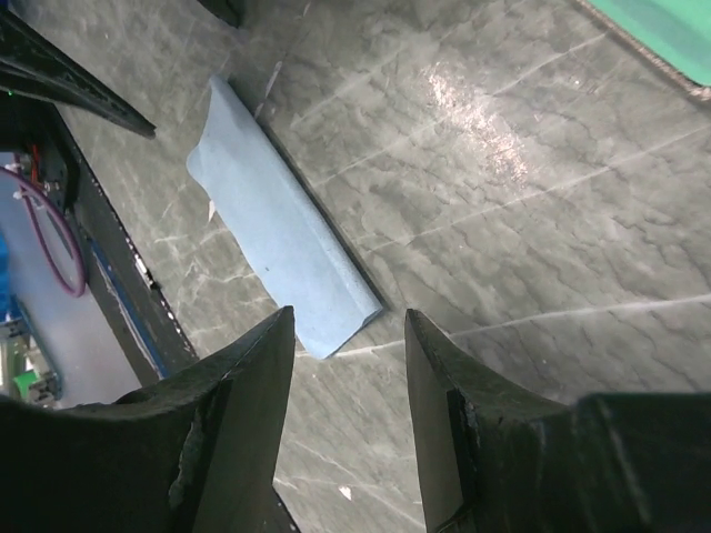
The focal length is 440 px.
The distance from the camera to the point at (583, 96) is 12.0 centimeters.
The camera sees the point at (376, 33) at a depth of 15.7 centimeters.
Along the camera's viewing axis, the point at (138, 373) is 39.5 centimeters out.
Between the point at (284, 99) and the point at (422, 217), the nearer to the camera turns out to be the point at (422, 217).
The camera is separated from the point at (21, 91) by 17.0 centimeters.
The z-distance from the camera to the point at (564, 315) is 13.9 centimeters.
